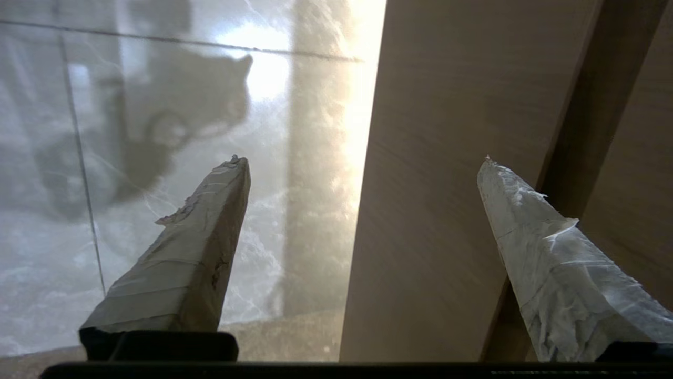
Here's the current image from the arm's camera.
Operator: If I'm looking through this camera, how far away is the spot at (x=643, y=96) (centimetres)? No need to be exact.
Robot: 16 centimetres
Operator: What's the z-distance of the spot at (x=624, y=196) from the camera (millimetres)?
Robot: 168 millimetres
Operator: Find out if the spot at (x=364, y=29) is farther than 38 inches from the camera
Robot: nope
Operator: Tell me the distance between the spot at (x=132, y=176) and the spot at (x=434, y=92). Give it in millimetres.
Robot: 522 millimetres
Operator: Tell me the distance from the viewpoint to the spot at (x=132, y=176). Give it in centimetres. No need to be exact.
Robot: 58 centimetres
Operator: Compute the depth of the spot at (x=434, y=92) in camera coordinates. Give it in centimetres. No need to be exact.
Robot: 32 centimetres
